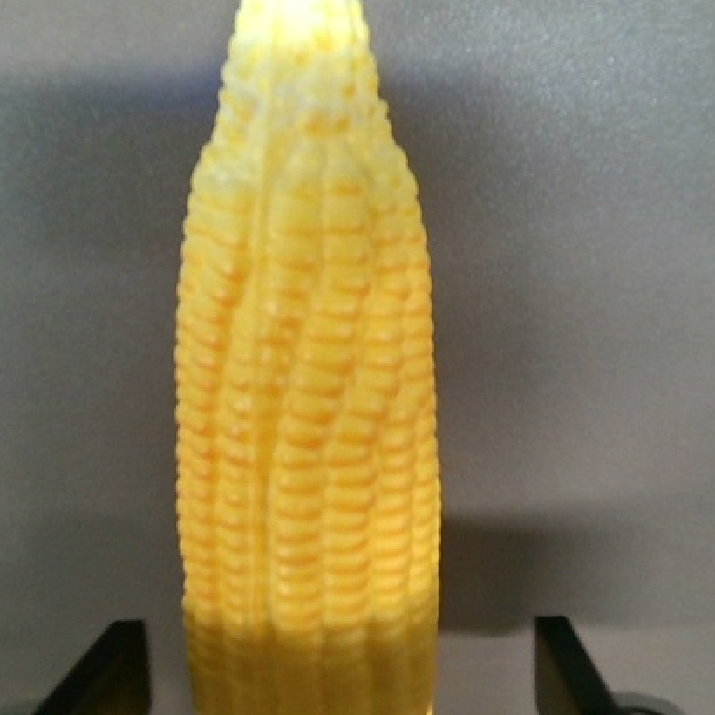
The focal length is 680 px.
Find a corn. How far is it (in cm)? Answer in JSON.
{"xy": [309, 431], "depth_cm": 10.8}
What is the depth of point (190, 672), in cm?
12.9
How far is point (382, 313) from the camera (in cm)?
10.6
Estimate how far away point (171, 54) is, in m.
0.120
